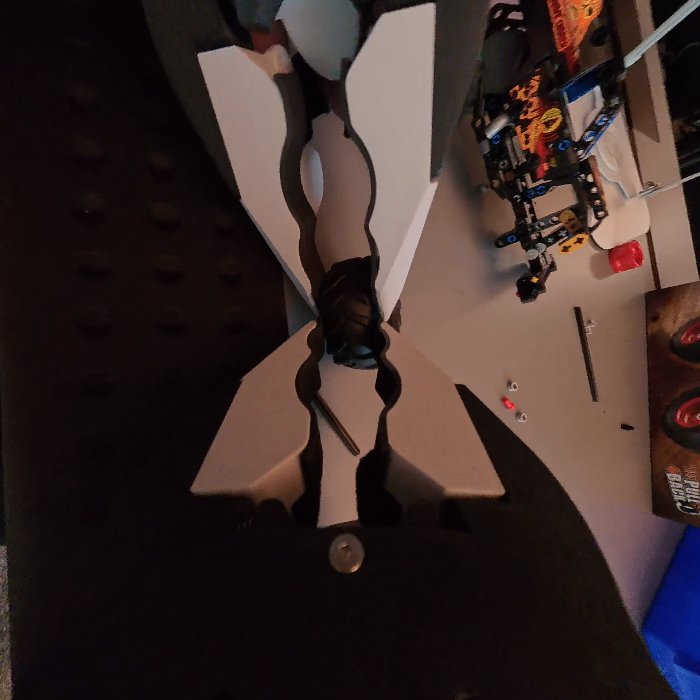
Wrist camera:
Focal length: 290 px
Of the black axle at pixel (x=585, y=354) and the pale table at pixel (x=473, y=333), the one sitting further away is the black axle.
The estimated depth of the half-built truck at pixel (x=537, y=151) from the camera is 180 mm.
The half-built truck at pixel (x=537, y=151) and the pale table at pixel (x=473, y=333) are 119 mm apart.
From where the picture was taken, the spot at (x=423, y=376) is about 96 mm away.
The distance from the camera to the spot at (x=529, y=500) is 61 mm.
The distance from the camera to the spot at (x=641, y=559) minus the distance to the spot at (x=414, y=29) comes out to 225 mm.
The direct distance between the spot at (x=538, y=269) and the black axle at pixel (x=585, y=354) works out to 134 mm.
